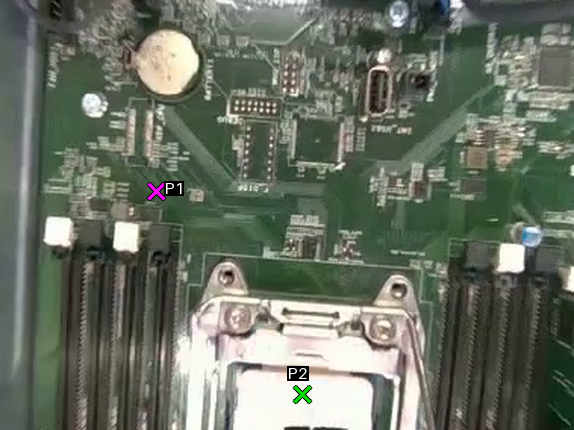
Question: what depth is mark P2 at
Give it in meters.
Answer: 0.192

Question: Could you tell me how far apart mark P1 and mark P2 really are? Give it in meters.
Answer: 0.081

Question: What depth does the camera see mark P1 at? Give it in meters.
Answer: 0.196

